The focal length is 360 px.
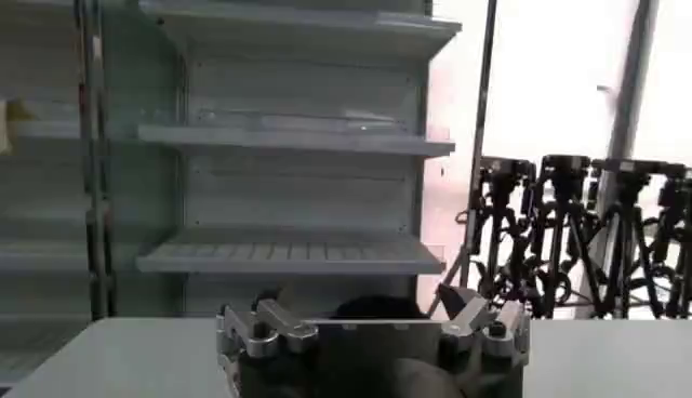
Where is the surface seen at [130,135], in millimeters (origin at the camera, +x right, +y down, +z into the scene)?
(-591, -185, 965)

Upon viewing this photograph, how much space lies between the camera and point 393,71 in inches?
55.00

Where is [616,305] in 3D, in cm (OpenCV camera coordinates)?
(103.2, 39.0, 135.3)

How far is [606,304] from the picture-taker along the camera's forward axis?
1.382m

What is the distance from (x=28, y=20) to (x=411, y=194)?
1409 mm

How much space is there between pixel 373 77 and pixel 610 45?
1.222 metres

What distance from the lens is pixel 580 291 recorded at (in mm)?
1537

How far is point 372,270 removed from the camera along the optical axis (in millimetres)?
1072

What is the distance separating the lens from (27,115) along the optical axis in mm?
973

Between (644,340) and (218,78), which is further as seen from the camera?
(218,78)

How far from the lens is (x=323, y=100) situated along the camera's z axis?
1.378m

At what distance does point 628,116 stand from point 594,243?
2.303 feet

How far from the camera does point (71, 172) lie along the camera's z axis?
129.1 centimetres

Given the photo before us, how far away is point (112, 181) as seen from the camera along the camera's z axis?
2.927 ft

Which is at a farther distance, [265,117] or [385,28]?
[265,117]

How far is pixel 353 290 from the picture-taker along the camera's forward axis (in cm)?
142.6

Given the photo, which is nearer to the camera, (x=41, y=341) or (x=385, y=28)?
(x=385, y=28)

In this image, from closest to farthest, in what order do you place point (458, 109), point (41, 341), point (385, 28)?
1. point (385, 28)
2. point (41, 341)
3. point (458, 109)

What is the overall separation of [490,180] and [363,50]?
0.640 m

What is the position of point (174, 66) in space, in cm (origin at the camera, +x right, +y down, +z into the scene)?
(-60.6, -48.1, 124.6)

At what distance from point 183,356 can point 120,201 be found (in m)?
0.634

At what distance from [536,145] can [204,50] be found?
1529 millimetres

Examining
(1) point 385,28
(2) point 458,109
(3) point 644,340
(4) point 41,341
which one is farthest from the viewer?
(2) point 458,109
